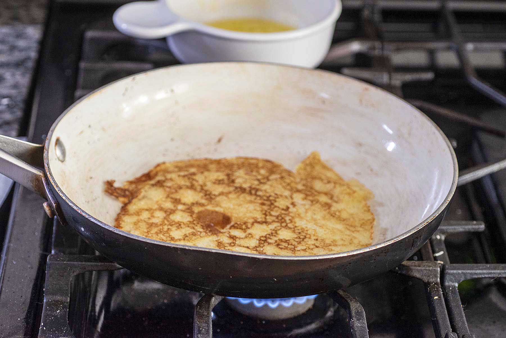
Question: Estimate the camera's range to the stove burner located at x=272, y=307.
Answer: about 48.9 centimeters

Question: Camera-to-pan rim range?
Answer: about 42.3 centimeters

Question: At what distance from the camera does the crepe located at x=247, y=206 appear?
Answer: about 54.6 centimeters

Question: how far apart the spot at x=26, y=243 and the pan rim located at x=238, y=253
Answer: about 16.8 centimeters

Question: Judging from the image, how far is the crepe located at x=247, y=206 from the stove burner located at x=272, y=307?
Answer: about 8.4 centimeters

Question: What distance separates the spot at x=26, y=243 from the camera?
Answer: about 51.3 centimeters

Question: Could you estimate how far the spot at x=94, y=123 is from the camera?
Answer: about 55.9 centimeters

